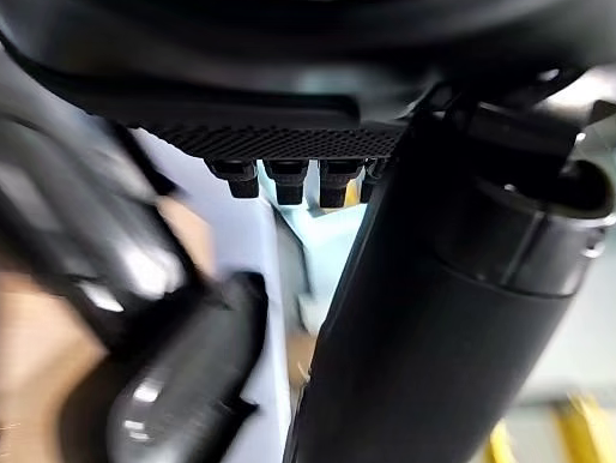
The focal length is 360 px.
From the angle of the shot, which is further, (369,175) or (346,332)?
(369,175)

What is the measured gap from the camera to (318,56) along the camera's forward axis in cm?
4.8

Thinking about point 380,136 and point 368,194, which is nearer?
point 380,136

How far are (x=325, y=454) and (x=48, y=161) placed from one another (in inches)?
11.05

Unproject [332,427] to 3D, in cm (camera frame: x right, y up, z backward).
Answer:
(0.5, -3.9, -7.2)

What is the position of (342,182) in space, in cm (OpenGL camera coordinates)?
(1.4, 2.0, -14.8)

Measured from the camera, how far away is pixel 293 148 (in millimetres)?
78

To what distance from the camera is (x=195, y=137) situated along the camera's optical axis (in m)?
0.073

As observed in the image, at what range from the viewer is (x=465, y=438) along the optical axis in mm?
63

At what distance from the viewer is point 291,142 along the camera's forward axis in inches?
2.94

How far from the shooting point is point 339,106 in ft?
0.181

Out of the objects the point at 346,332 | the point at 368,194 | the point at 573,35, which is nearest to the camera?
the point at 573,35

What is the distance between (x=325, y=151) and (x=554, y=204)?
46mm

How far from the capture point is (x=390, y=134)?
69 mm

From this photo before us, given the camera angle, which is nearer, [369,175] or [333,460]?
[333,460]

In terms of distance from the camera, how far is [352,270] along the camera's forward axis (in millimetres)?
65

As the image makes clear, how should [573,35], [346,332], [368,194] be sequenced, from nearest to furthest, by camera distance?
[573,35] < [346,332] < [368,194]

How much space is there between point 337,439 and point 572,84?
0.072 metres

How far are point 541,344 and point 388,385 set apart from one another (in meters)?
0.025

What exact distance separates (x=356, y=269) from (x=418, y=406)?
0.025 metres

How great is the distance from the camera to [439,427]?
6.3 centimetres

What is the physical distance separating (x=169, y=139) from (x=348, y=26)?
4.6cm

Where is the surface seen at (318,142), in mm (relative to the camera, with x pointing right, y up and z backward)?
(2, 18, -74)
